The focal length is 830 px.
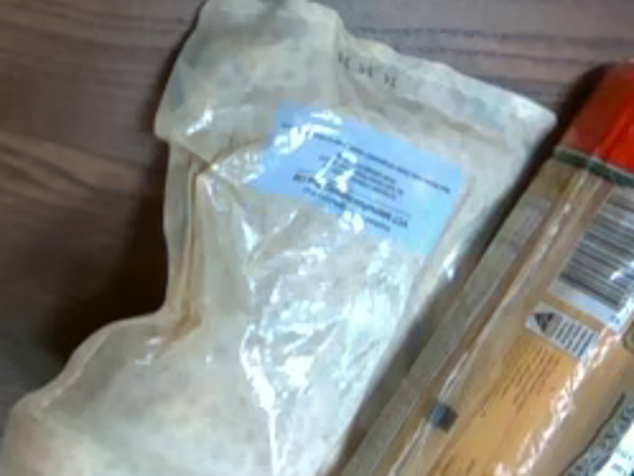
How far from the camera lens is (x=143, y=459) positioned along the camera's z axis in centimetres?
28.7

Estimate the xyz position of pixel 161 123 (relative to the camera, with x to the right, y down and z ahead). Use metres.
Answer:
(-0.054, -0.040, 0.280)

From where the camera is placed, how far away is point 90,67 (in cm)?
30.1

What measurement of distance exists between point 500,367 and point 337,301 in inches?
2.35

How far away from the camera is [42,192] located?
12.02 inches

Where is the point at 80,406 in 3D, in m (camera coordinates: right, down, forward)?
(-0.079, 0.056, 0.271)

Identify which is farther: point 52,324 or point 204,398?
point 52,324

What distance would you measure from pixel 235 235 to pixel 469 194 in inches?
3.52

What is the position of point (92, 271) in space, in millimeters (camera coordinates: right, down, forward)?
(-88, 13, 314)

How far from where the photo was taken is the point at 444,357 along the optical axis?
12.45 inches

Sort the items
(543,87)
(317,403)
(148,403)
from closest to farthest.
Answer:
(148,403) < (317,403) < (543,87)

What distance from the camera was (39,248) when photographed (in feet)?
1.013

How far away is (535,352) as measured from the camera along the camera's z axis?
0.298 metres

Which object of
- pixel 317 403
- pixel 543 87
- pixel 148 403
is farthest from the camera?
pixel 543 87

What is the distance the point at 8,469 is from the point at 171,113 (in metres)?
0.131

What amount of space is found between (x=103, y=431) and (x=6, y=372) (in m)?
0.064

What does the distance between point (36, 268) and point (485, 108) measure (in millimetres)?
181

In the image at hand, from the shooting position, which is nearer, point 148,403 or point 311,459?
point 148,403

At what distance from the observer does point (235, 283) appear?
28.5cm

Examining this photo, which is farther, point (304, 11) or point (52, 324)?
point (52, 324)

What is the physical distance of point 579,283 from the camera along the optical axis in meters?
0.296

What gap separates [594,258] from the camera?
295 mm

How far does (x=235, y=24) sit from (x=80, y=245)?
103mm
